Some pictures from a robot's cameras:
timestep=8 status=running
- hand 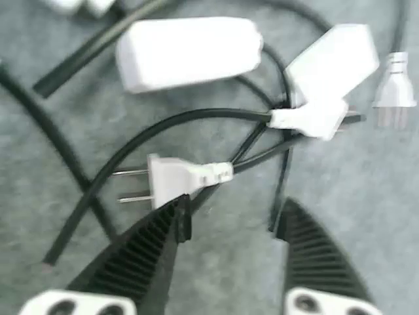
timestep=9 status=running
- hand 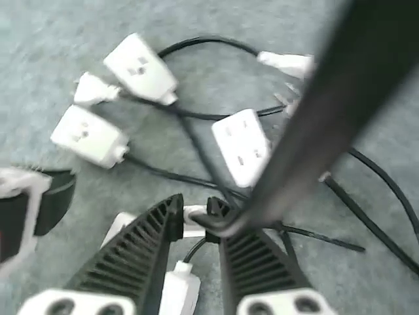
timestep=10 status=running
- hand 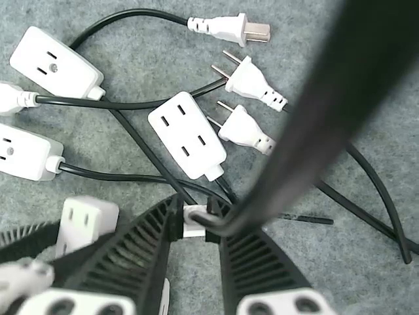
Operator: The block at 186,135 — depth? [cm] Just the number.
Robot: 17.9
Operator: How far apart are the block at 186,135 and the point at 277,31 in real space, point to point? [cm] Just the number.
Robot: 9.3
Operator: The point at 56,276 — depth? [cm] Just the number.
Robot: 13.7
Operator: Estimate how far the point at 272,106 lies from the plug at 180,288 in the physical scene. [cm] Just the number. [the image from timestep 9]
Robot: 14.4
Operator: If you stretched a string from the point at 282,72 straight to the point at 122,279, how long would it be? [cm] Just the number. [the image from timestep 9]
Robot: 19.6
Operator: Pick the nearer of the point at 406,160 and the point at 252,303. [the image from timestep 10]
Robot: point at 252,303
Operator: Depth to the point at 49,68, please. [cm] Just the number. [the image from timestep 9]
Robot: 25.8
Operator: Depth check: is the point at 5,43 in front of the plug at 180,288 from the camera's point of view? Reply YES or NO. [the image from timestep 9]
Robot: NO
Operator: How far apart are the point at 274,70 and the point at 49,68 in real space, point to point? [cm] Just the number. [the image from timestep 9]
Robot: 19.3
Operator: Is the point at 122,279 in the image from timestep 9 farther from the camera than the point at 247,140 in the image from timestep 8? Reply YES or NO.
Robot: NO
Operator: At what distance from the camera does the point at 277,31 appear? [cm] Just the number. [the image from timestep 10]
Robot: 19.7
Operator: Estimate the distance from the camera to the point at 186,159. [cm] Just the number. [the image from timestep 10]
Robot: 18.1
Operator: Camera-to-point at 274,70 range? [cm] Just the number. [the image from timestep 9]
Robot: 23.2
